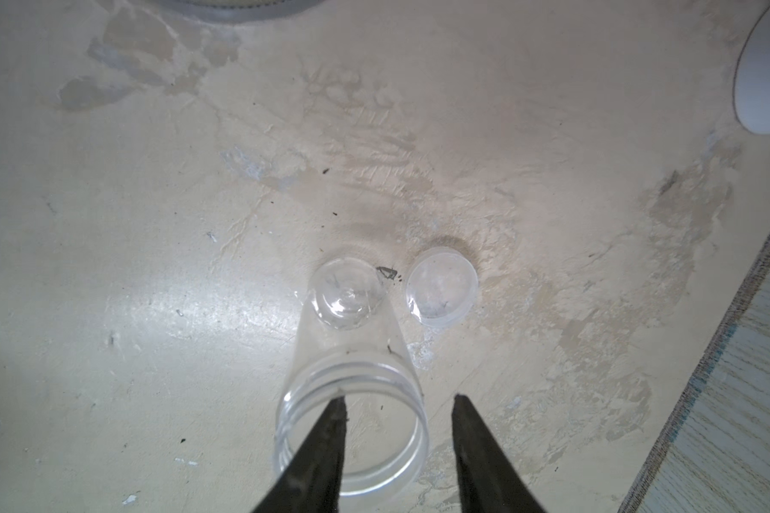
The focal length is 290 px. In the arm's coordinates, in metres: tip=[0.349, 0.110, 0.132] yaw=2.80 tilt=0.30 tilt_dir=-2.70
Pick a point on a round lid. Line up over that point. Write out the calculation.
Round lid: pixel (440, 282)
Going straight down, the gripper lands at: (367, 285)
Error right in the picture ≈ 0.053 m
Error up in the picture ≈ 0.001 m
Picture right, in the arm's axes = (cos(yaw), sin(yaw)) = (cos(2.80), sin(2.80)) = (-0.942, 0.335)
Picture up, in the arm's axes = (-sin(yaw), cos(yaw)) = (-0.335, -0.942)
Move = error right * picture right + error up * picture up = 0.053 * (-0.942, 0.335) + 0.001 * (-0.335, -0.942) = (-0.050, 0.017) m
Goal = tip + move = (0.349, 0.110) + (-0.050, 0.017) = (0.299, 0.127) m
Distance to move = sqrt((-0.050)^2 + 0.017^2) = 0.053 m
Lined up before the move (within 0.02 m)? 0.053 >= 0.02, so no
